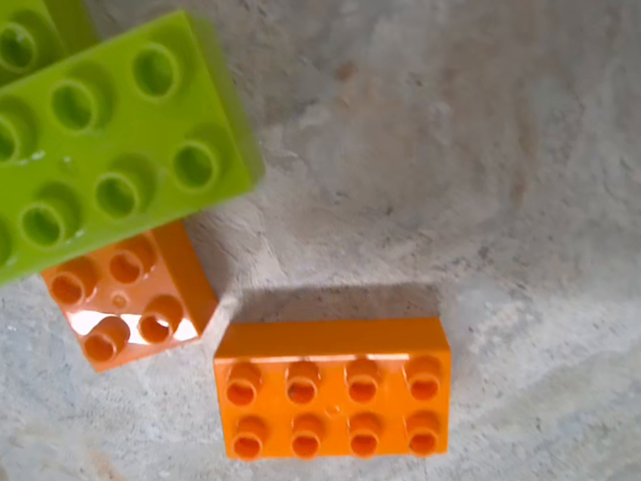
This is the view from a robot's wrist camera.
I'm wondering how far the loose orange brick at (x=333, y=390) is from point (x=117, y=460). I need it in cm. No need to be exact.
9 cm
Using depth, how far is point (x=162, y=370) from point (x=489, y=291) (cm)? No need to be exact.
10 cm
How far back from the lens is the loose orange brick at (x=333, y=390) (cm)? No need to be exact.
13 cm
